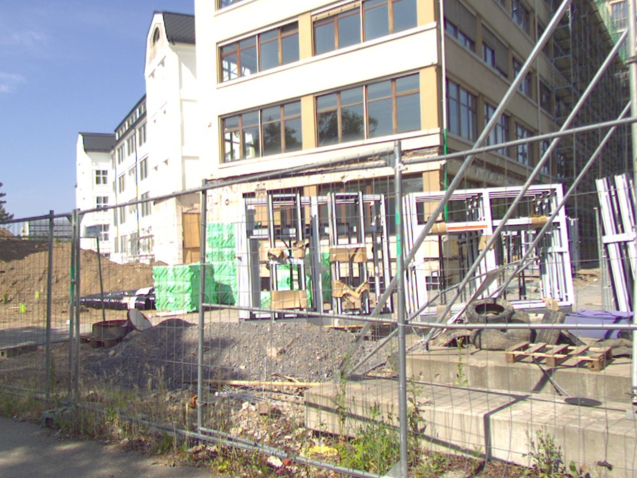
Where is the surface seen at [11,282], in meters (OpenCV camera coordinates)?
(-11.63, 1.59, 20.45)

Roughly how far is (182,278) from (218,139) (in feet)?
51.5

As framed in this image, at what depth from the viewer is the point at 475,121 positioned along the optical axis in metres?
29.3

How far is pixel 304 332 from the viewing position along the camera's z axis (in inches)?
309

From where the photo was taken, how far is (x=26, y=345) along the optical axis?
10.5 m

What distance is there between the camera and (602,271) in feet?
32.1

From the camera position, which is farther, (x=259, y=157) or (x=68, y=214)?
(x=259, y=157)

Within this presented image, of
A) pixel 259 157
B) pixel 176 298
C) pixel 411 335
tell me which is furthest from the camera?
pixel 259 157

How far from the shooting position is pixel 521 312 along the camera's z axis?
6.90 metres

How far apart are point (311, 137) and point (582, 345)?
22.2m

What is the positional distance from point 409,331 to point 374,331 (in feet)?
4.22

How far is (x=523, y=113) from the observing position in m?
36.7

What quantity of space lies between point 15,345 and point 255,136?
26.2 meters

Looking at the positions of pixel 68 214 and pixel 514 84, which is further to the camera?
pixel 68 214

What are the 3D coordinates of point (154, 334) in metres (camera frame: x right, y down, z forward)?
(-2.52, 1.42, 8.56)

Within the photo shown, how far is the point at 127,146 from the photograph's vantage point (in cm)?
7150

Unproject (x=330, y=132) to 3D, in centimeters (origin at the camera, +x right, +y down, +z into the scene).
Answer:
(63, -658, 3710)

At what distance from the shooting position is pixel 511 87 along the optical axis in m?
4.27

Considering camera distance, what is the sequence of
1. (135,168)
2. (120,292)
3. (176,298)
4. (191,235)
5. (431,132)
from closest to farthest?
(176,298) < (120,292) < (431,132) < (191,235) < (135,168)

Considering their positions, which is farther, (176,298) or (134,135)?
(134,135)

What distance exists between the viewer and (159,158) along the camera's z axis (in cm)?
4424

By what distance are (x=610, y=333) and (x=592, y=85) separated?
9.77 ft

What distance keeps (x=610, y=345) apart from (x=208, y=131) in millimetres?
26667
